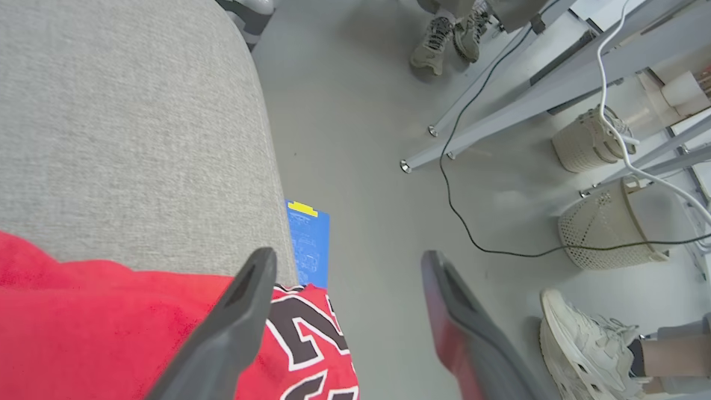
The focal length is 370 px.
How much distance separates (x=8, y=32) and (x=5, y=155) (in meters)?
0.079

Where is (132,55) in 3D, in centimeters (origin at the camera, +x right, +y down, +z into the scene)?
(-14.7, -9.5, 23.7)

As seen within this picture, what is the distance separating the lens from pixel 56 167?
0.572 feet

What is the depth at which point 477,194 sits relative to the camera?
3.957 ft

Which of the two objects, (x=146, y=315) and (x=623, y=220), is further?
(x=623, y=220)

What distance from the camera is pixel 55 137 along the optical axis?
18.0 centimetres

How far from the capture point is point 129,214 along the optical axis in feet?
0.621

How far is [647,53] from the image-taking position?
1.930 ft

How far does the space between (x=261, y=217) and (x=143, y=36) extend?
15.1cm

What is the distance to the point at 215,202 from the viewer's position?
0.785 ft

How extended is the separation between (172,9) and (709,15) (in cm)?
69.1

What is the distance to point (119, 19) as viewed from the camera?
244 mm

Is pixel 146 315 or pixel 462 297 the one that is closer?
pixel 462 297

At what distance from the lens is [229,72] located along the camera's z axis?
30.9 cm

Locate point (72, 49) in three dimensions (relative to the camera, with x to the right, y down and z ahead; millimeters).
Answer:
(-167, -90, 209)

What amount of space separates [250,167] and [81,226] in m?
0.128

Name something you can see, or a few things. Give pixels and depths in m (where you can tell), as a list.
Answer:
- grey cushion [45,108]: 0.183 m
- garment [7,377]
- blue sheet [308,243]

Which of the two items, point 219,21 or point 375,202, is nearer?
point 219,21
